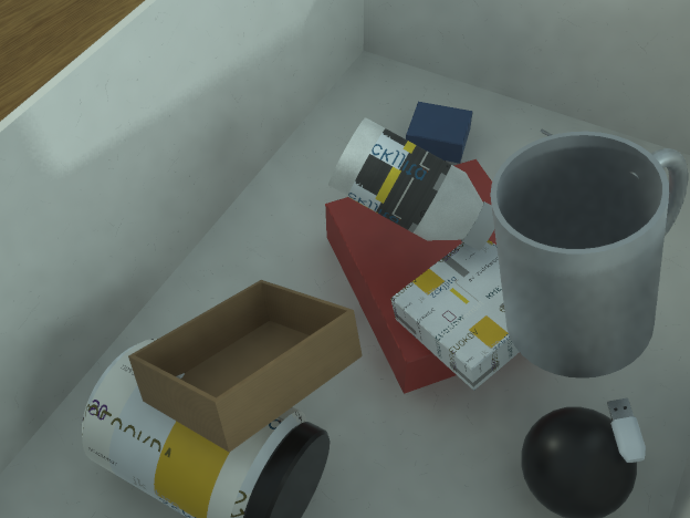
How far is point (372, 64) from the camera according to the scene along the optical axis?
779mm

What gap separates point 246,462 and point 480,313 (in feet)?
0.567

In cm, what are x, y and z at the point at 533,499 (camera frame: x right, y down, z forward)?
(11.9, 15.2, 50.5)

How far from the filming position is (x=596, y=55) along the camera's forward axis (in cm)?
67.0

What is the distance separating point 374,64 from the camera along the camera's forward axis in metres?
0.779

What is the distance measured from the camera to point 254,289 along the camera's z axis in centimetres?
49.8

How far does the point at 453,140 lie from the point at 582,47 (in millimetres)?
131

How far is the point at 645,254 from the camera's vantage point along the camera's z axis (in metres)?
0.387

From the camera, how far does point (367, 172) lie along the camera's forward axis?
499mm

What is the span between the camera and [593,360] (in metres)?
0.442

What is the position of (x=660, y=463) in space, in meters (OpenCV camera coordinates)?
(0.204, 0.132, 0.520)

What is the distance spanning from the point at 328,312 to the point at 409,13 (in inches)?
15.00

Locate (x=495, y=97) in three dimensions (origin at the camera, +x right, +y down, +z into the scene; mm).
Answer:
(141, -151, 745)

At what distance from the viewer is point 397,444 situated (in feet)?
1.735

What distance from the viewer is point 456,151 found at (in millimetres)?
681
